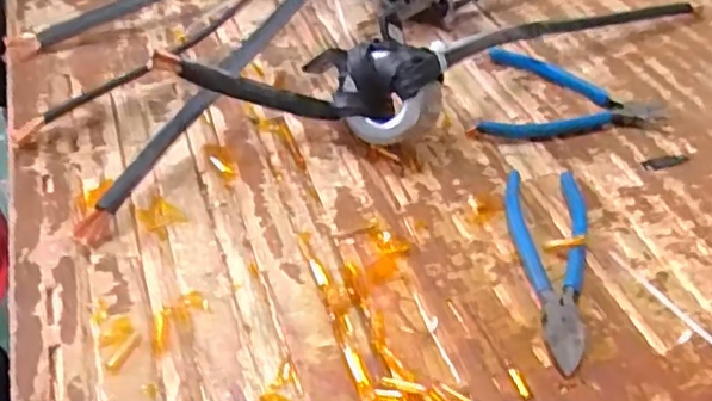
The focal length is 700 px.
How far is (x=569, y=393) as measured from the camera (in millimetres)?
352

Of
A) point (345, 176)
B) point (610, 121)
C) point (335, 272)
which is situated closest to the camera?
point (335, 272)

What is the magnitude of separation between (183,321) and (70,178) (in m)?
0.143

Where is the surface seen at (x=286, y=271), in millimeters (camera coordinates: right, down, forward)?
(-40, 41, 407)

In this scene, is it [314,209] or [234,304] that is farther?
[314,209]

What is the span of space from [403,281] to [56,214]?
0.704ft

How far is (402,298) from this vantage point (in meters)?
0.396

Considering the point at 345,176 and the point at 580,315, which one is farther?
the point at 345,176

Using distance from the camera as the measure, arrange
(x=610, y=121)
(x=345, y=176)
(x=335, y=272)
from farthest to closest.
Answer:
(x=610, y=121)
(x=345, y=176)
(x=335, y=272)

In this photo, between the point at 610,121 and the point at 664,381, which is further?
the point at 610,121

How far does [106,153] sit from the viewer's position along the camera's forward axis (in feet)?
1.571

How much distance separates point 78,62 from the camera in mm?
564

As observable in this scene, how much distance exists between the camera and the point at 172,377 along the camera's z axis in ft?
1.154

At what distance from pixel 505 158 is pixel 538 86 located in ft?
0.330

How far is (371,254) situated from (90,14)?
337 mm

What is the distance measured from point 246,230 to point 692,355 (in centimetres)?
26.2

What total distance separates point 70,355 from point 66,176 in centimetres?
14.2

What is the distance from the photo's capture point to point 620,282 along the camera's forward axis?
0.406 m

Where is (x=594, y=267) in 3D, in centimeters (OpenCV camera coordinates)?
(14.1, 4.0, 41.3)

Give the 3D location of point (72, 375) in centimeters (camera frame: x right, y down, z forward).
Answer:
(-13.9, 8.5, 35.1)

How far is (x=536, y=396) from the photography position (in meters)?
0.351

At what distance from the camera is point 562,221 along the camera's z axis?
446 millimetres

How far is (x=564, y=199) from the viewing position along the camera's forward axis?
0.460 meters
